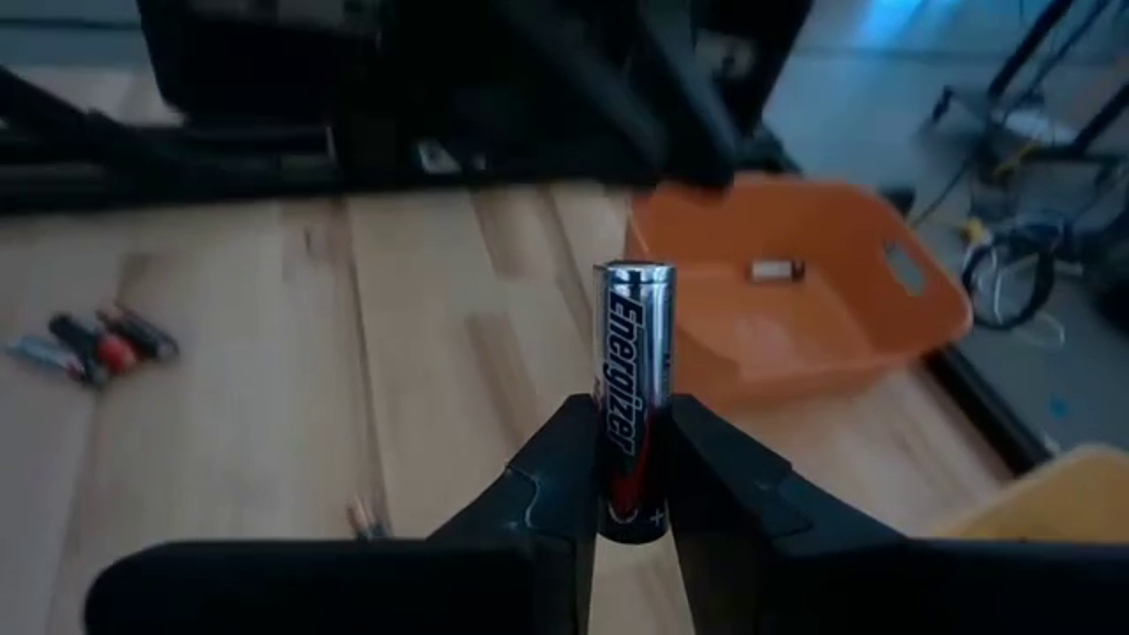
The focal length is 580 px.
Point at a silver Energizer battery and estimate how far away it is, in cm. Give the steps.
Location: (632, 323)
Edges: (628, 542), (635, 262)
Apparent size = √((635 − 628)² + (542 − 262)²) = 280 px
True size ≈ 4.6 cm
Distance = focal length × true size ÷ apparent size = 580 × 4.6 ÷ 280 = 9.5 cm
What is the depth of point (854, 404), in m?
0.387
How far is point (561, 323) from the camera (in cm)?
38.6
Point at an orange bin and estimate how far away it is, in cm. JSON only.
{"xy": [778, 341], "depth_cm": 40.9}
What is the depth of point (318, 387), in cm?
32.4
